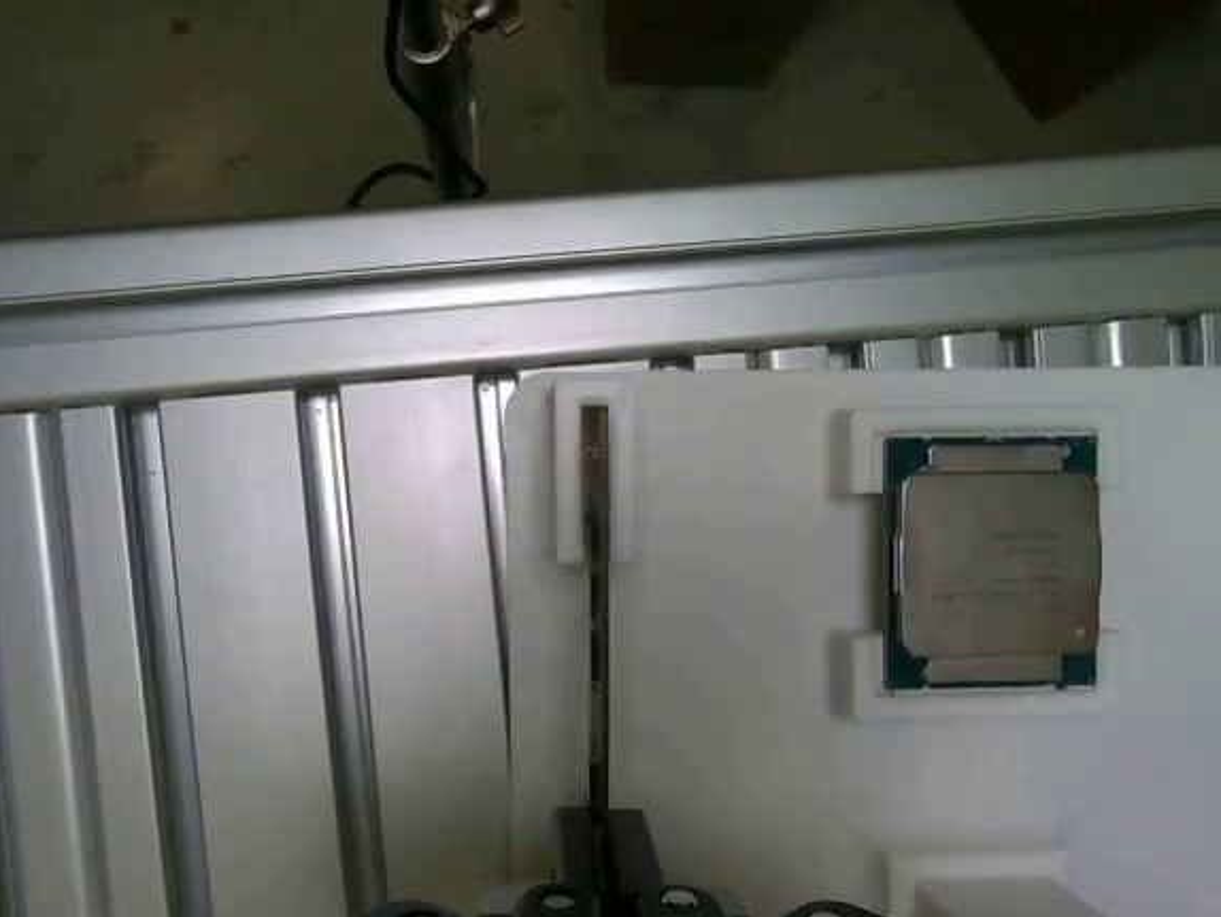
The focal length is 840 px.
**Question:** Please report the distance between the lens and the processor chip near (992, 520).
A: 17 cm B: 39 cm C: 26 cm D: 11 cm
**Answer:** A: 17 cm

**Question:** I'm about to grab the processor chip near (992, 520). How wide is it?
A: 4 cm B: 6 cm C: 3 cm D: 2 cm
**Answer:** A: 4 cm

